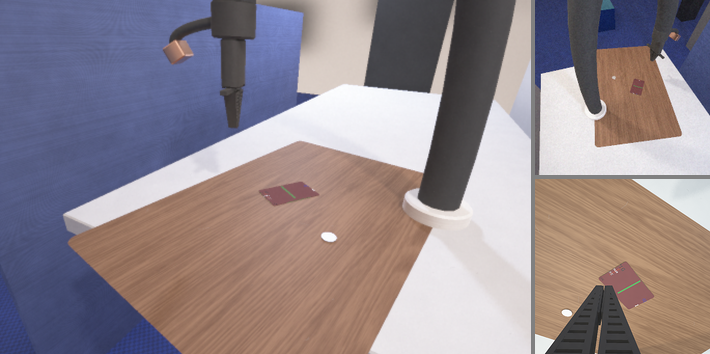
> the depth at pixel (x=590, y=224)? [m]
~0.194 metres
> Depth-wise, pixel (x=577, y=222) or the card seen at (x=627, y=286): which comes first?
Pixel (x=577, y=222)
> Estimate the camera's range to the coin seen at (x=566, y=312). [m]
~0.278 metres
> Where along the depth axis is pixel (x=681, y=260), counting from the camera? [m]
~0.221 metres
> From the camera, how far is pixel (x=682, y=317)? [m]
~0.284 metres
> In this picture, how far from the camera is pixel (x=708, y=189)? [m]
~0.173 metres
